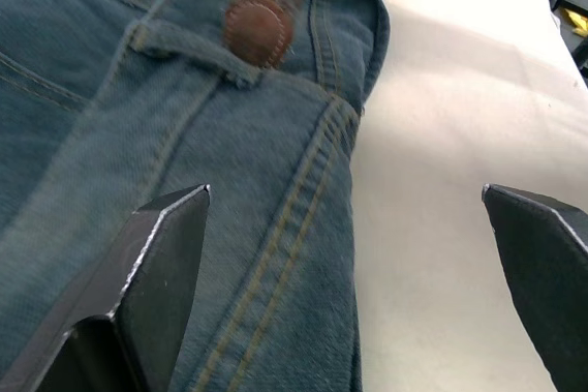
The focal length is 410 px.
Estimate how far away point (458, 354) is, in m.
0.142
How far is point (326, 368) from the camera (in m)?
0.121
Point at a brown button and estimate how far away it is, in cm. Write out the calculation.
Location: (257, 26)
Edges: (226, 12), (288, 47)
Size in the image = sqrt((288 - 226)^2 + (47 - 12)^2) = 71 px
True size: about 3.2 cm
Distance = focal length * true size / size in the image = 410 * 3.2 / 71 = 18.5 cm
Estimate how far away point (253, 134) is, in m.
0.176
